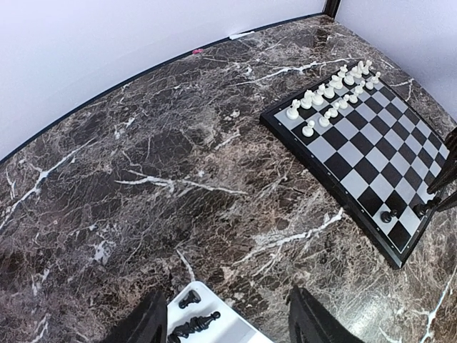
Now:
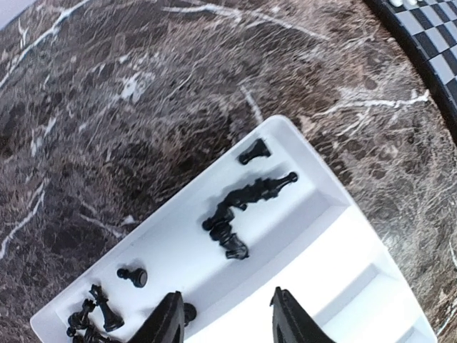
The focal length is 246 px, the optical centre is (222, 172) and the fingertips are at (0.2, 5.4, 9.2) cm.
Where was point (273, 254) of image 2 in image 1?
out of view
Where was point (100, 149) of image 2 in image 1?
[85, 297]
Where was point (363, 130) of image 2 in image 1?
[275, 266]
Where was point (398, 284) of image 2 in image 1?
out of view
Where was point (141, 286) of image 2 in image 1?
out of view
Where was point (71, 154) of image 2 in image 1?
[65, 298]
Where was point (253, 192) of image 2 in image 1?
[190, 327]
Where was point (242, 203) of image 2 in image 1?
[184, 334]
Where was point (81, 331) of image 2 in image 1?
out of view
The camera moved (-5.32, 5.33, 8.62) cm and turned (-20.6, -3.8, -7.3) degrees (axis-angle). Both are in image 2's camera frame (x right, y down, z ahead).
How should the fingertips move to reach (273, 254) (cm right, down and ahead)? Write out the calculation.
Match in image 1: out of view, so can't triangulate
Estimated depth ≈ 17.5 cm
Right of the camera ≈ 3.8 cm
Down from the camera ≈ 6.1 cm
From the fingertips = (right, down, depth) - fingertips = (3.8, 6.1, 17.5) - (0.2, 5.4, 9.2) = (3.6, 0.7, 8.3) cm
If I closed now, would that point be between the fingertips? no
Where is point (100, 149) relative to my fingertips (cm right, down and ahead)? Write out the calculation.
Match in image 1: (85, 297)
Lens distortion: too large to triangulate
Estimated depth ≈ 18.9 cm
Right of the camera ≈ -10.3 cm
Down from the camera ≈ -1.9 cm
From the fingertips = (right, down, depth) - fingertips = (-10.3, -1.9, 18.9) - (0.2, 5.4, 9.2) = (-10.5, -7.3, 9.7) cm
If I closed now, would that point be between the fingertips? no
